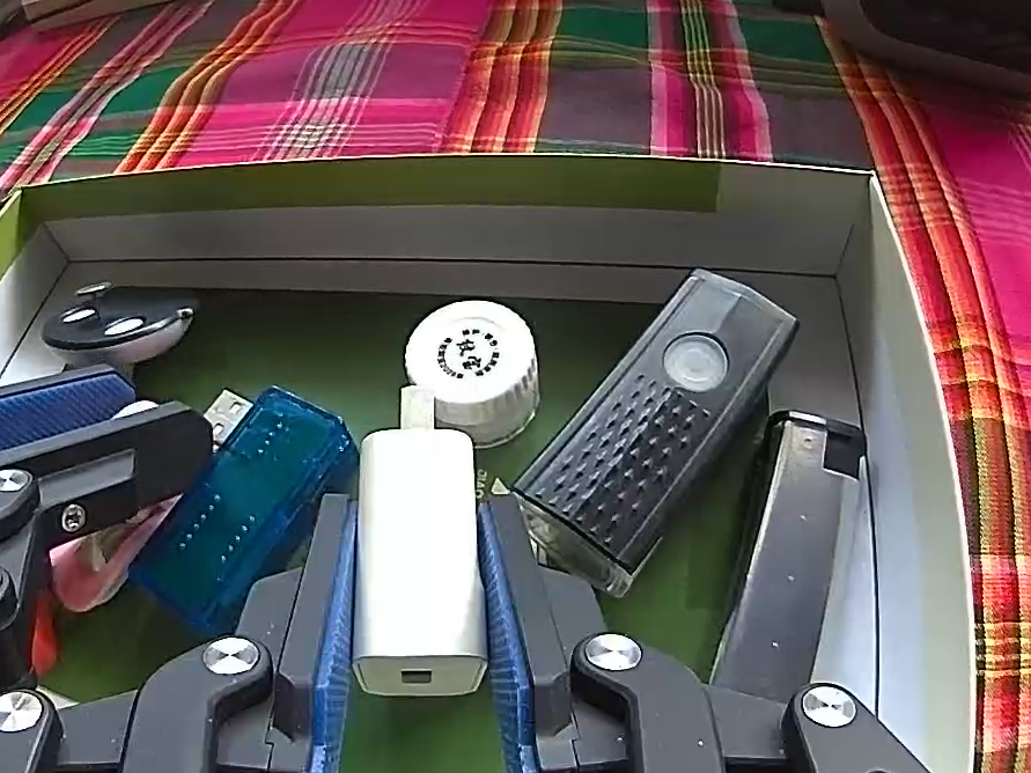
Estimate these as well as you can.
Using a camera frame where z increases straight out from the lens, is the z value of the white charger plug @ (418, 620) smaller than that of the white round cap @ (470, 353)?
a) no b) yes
b
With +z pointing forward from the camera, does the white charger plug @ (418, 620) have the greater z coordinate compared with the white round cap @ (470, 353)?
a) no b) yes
a
